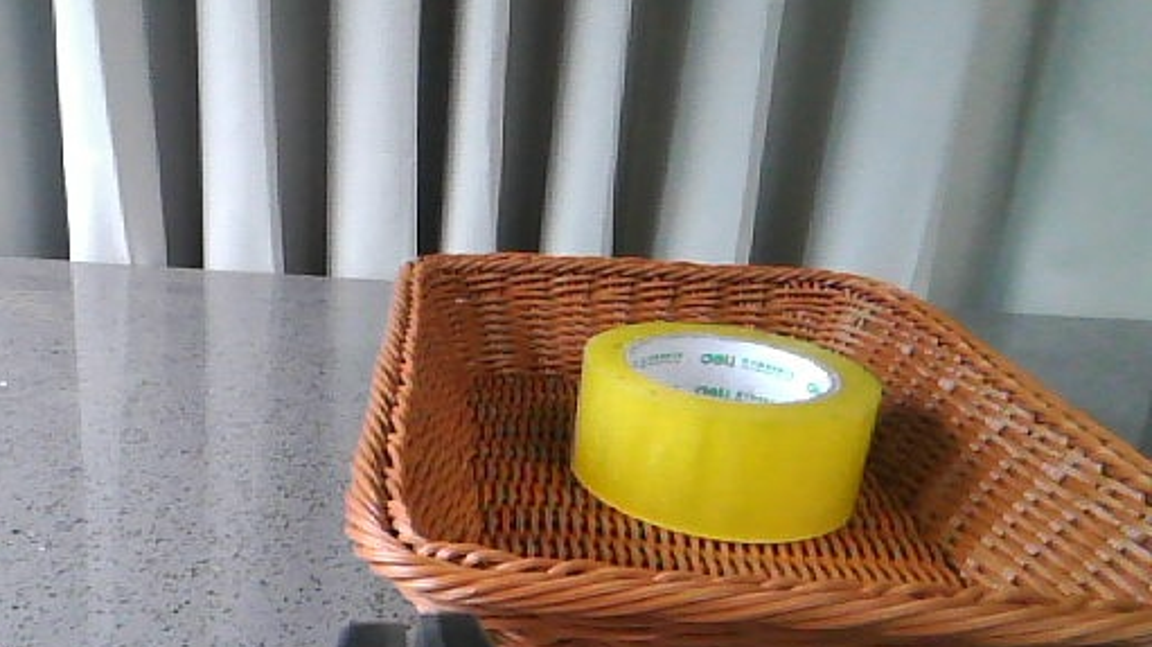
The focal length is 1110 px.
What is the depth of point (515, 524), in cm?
42.7
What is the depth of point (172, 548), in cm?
41.7
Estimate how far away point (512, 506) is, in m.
0.440
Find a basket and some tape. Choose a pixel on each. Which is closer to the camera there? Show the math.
Basket: at (454, 564), depth ≈ 26.8 cm
Tape: at (727, 431), depth ≈ 39.5 cm
Depths: 26.8 < 39.5
Answer: basket
